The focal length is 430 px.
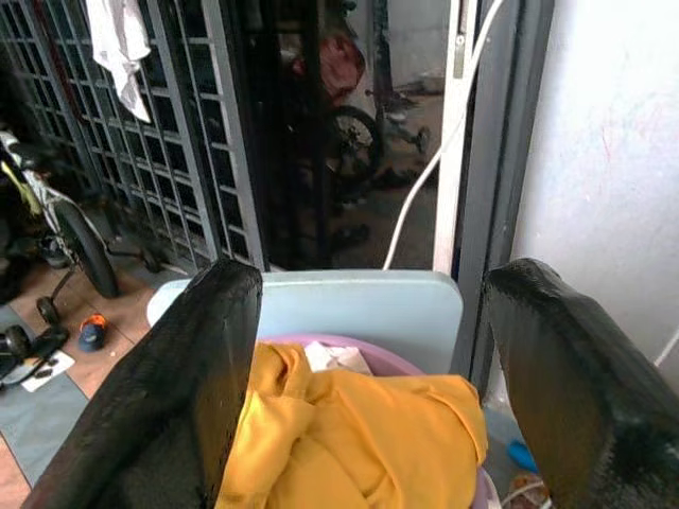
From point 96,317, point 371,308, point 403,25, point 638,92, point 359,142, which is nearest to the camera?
point 371,308

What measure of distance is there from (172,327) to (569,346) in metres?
0.063

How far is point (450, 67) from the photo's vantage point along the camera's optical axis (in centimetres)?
82.1

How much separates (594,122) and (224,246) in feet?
3.564

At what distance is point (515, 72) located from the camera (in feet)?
2.095

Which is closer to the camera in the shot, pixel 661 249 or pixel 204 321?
pixel 204 321

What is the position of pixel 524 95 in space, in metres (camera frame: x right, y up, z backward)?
(0.275, 0.226, -0.642)

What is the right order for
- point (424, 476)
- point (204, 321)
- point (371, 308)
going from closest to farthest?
point (204, 321) → point (424, 476) → point (371, 308)

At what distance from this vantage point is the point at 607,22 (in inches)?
22.75

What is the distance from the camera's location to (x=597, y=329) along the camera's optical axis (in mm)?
68

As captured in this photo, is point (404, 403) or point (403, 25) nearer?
point (404, 403)

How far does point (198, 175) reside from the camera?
126.1cm

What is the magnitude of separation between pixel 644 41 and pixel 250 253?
1.026m

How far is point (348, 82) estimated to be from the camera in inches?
39.81

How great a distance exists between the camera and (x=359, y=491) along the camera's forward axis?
27.5 cm

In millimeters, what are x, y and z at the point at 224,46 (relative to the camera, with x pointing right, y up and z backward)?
(-269, 470, -1004)

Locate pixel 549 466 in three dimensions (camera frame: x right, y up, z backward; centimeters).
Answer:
(3.7, -3.9, -7.6)

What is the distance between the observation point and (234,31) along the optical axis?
1020mm

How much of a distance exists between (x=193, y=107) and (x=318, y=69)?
1.291 feet

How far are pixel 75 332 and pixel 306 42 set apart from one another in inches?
44.07

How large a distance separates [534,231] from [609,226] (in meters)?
0.117

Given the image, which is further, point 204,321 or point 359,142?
point 359,142

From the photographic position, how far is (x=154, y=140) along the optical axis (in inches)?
54.91
